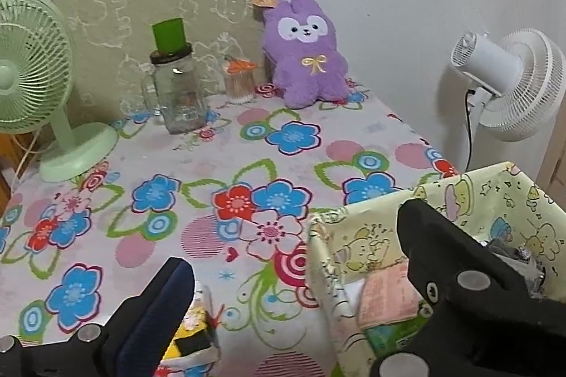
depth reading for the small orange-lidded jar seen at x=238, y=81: 23.4 inches.
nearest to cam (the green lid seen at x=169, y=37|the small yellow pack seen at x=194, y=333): The small yellow pack.
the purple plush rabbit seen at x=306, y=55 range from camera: 22.3 inches.
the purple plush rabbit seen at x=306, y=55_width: 4.7 inches.
